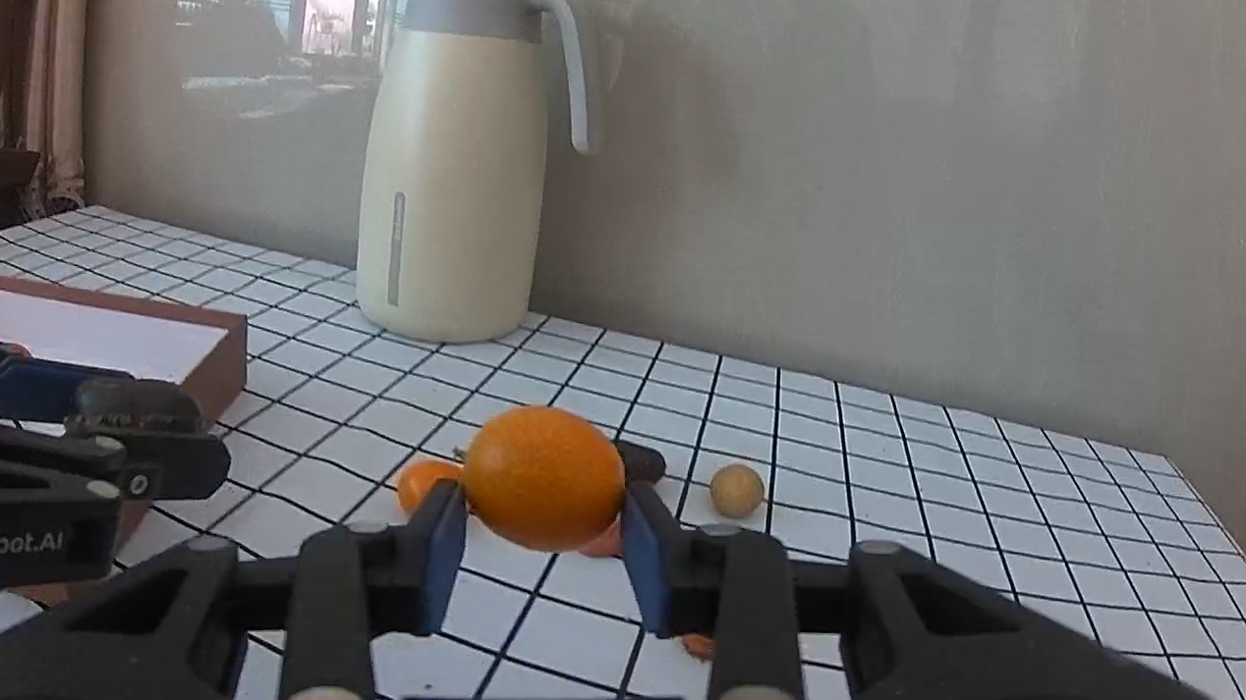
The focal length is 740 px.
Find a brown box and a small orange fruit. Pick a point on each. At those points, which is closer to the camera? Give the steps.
Brown box: at (204, 364), depth ~ 34.8 cm
Small orange fruit: at (542, 475), depth ~ 13.8 cm
Depths: 13.8 < 34.8
Closer to the camera: small orange fruit
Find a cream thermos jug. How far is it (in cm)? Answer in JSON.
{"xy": [455, 147], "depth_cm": 47.2}
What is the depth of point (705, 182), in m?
0.562
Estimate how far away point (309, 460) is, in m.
0.359
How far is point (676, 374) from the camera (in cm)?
52.4
